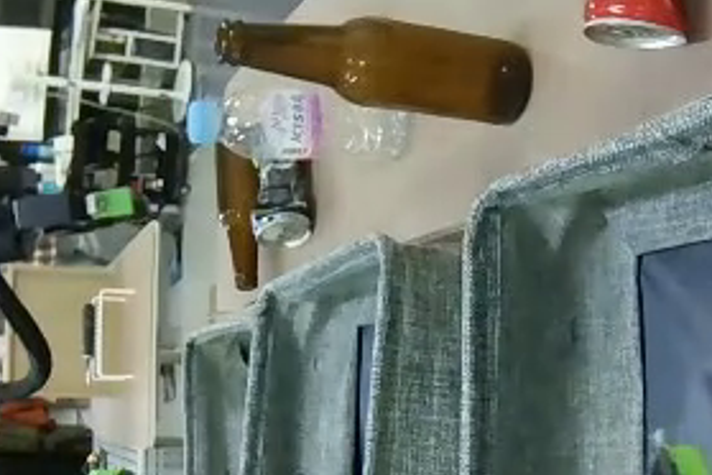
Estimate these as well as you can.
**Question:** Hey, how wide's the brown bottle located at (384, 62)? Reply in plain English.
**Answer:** The width across the brown bottle located at (384, 62) works out to 5.1 cm.

